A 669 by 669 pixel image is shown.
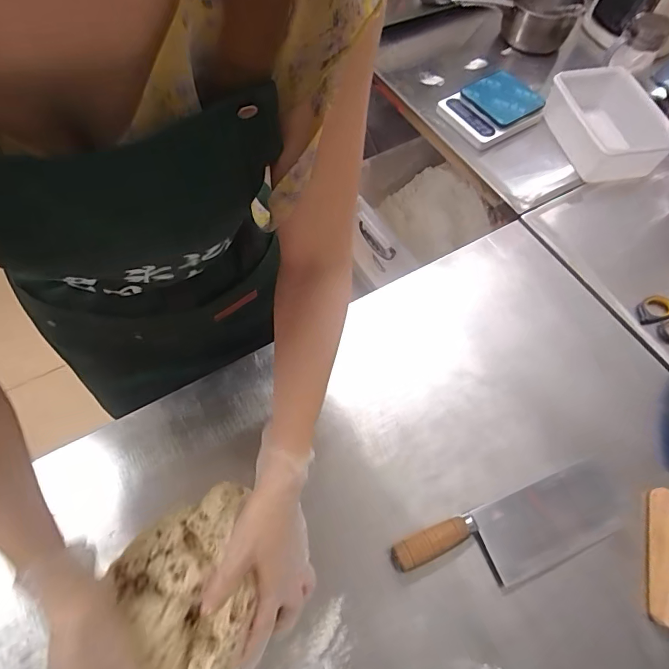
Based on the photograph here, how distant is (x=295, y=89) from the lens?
0.878ft

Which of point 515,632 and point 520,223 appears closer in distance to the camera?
point 515,632

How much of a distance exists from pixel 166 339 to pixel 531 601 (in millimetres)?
526

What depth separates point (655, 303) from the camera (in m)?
0.663

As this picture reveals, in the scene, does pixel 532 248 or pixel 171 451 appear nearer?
pixel 171 451

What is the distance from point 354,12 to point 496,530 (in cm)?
52.9

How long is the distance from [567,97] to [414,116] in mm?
279

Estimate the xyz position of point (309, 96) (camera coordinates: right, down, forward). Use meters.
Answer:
(-0.016, -0.148, 0.266)

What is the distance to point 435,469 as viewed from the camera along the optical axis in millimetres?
551

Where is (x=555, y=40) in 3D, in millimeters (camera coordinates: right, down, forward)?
(480, -640, 931)

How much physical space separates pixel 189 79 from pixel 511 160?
0.760 m

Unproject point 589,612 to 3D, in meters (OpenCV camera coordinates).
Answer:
(0.290, 0.317, 0.488)

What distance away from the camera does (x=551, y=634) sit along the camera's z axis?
0.478m

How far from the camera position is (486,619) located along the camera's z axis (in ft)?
1.571

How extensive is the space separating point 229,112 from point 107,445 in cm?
47.3

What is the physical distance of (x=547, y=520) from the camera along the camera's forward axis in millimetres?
526

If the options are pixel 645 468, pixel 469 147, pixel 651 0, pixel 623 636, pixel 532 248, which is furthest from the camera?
pixel 651 0

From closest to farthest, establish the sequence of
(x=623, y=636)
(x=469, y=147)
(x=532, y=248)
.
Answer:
(x=623, y=636) → (x=532, y=248) → (x=469, y=147)

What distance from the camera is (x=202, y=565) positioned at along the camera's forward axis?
15.91 inches

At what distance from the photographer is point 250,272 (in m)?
0.513

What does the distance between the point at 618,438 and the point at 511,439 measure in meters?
0.141

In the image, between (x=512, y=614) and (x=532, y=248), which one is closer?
(x=512, y=614)

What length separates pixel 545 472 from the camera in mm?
555
